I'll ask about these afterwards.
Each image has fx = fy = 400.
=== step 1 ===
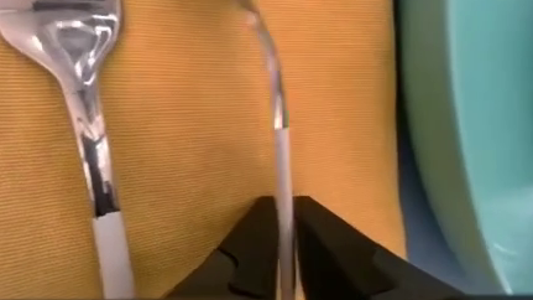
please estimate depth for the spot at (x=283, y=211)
4.2 in.
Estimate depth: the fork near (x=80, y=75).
3.1 in.
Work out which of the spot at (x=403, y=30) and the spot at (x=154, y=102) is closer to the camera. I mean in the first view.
The spot at (x=154, y=102).
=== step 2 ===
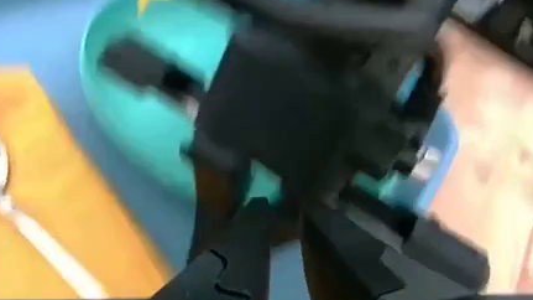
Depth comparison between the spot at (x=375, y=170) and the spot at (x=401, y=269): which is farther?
The spot at (x=375, y=170).
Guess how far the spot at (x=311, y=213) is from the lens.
3.8 in.
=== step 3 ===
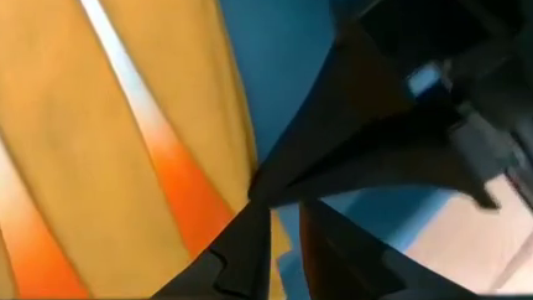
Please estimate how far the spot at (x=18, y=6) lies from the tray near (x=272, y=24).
3.6 in.
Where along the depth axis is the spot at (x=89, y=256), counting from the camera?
5.1 in.
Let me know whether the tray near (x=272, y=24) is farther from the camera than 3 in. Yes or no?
Yes.
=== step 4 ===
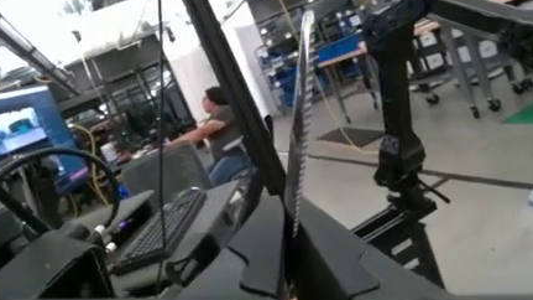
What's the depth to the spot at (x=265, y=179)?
27.1 in.
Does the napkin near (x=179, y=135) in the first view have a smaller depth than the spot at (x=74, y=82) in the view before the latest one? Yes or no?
Yes.
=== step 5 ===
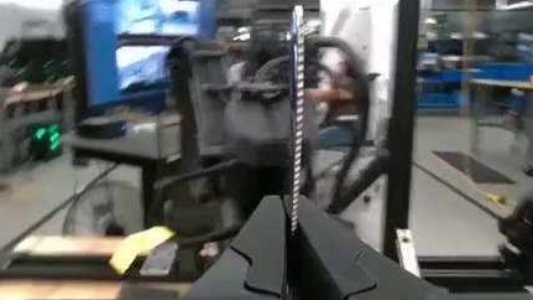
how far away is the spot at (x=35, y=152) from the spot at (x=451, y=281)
209.3 in.
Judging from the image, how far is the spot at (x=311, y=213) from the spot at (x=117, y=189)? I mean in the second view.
6.4 in.
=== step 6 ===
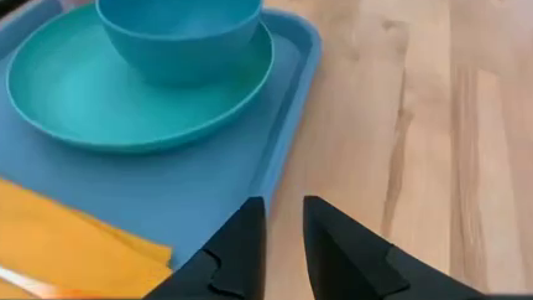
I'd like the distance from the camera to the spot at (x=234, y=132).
13.7 in.
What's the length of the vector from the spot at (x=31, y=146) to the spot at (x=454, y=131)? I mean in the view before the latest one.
212.8 in.
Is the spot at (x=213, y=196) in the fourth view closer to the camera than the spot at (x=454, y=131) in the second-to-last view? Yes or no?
Yes.
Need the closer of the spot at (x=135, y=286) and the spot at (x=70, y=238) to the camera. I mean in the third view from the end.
The spot at (x=70, y=238).
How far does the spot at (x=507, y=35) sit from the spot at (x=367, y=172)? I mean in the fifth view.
204.2 in.
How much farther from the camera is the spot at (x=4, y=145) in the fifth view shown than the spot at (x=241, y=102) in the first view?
175.1 in.
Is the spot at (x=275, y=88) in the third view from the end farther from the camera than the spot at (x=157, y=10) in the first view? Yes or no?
Yes.
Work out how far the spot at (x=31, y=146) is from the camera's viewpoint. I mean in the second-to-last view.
191.4 in.
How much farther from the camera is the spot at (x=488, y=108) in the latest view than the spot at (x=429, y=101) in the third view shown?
9.7 in.
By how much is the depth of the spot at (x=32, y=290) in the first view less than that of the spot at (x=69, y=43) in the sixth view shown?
12.6 in.
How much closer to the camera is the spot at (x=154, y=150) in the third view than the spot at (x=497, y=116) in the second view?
12.9 in.
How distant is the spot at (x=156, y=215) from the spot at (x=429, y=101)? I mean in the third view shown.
4.1 in.
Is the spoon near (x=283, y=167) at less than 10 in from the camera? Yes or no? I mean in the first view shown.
Yes.
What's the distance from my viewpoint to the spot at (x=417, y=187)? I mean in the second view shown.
11.9 in.
